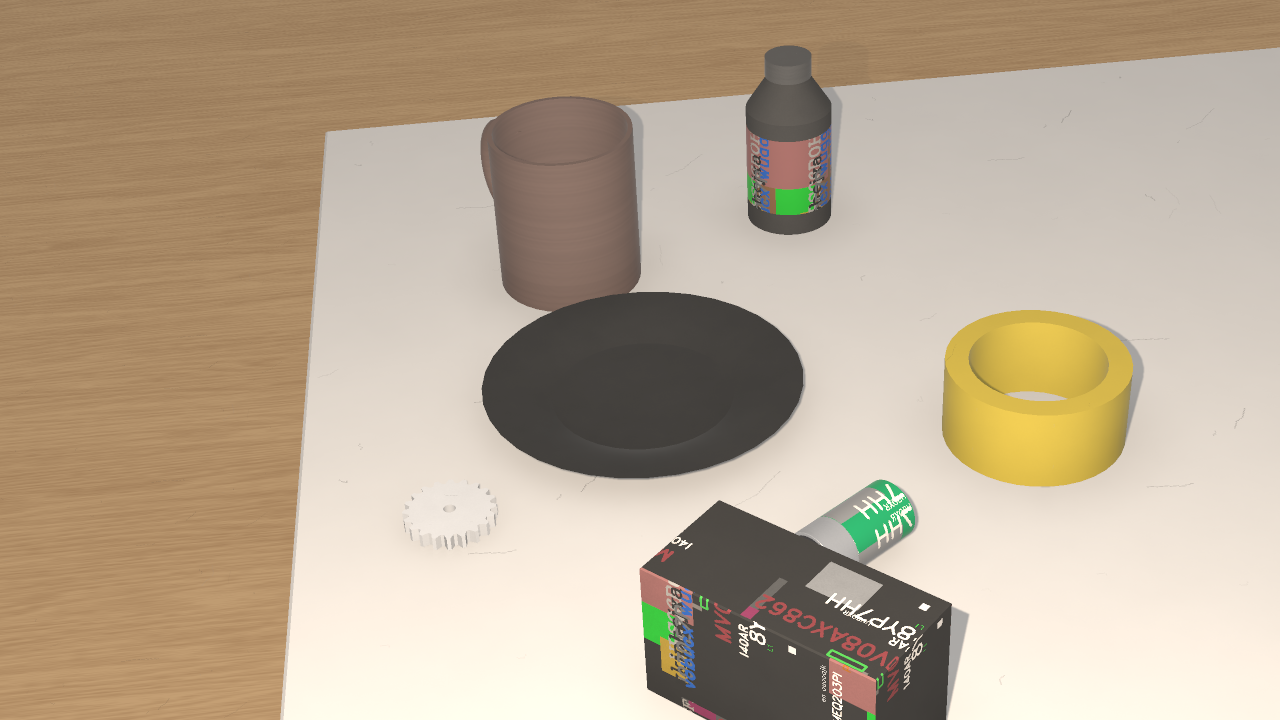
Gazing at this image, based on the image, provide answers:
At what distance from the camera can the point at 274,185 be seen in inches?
120.63

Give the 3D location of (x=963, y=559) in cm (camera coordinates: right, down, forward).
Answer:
(16.8, 10.4, 104.6)

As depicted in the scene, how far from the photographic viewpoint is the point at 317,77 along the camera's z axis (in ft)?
11.026

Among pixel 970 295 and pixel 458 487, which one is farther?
pixel 970 295

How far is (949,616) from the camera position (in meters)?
0.907

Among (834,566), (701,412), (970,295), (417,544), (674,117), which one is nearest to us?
(834,566)

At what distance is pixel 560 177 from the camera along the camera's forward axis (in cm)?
120.3

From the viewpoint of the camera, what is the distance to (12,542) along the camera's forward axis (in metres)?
2.383

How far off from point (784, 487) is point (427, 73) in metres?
2.355

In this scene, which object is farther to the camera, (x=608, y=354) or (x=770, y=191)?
(x=770, y=191)

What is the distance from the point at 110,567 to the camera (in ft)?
7.665

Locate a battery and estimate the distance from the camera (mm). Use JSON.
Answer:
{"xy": [864, 522], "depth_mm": 1028}

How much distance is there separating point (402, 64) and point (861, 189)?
83.76 inches

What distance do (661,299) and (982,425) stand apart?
0.241 metres

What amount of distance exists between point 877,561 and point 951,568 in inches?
1.51

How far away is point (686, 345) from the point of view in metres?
1.213

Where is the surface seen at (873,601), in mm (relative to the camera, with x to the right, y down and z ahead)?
(105, 109, 907)

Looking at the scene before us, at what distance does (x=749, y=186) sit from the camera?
1.323 meters

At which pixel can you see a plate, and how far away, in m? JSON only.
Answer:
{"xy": [642, 385], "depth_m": 1.182}
